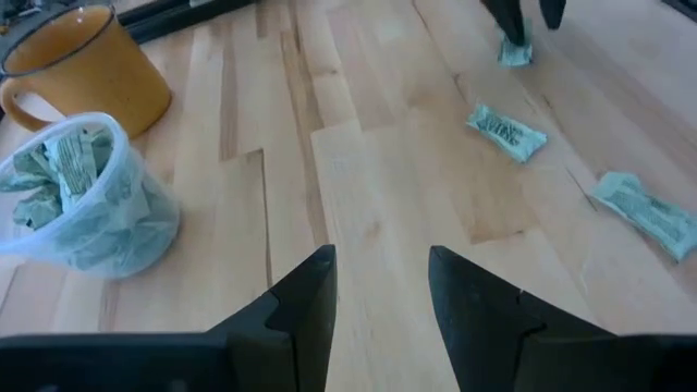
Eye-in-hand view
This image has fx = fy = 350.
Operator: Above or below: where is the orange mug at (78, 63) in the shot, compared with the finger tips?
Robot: above
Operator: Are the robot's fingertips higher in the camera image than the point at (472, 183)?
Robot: no
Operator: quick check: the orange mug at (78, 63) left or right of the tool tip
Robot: left
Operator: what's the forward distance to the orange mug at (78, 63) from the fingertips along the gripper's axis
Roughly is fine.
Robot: ~22 cm
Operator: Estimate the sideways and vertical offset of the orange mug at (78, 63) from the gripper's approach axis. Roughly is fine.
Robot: left 24 cm, then up 6 cm
